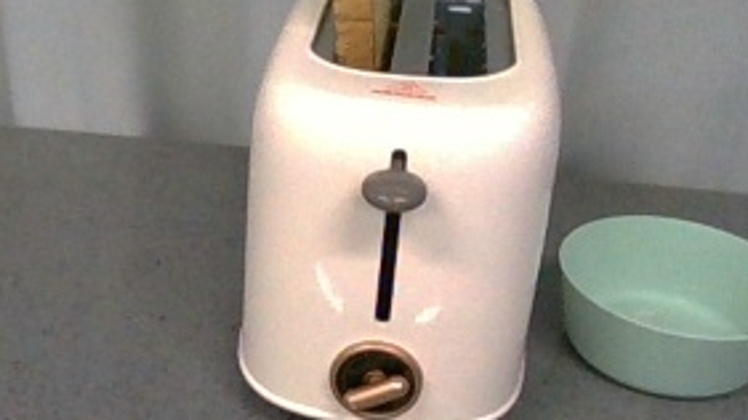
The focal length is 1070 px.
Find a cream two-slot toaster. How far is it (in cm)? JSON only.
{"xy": [403, 176], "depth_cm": 38.9}
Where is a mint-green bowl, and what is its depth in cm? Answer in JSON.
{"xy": [674, 304], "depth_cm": 58.6}
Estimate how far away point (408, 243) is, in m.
0.416
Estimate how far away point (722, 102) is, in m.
0.693
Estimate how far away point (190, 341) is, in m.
0.552
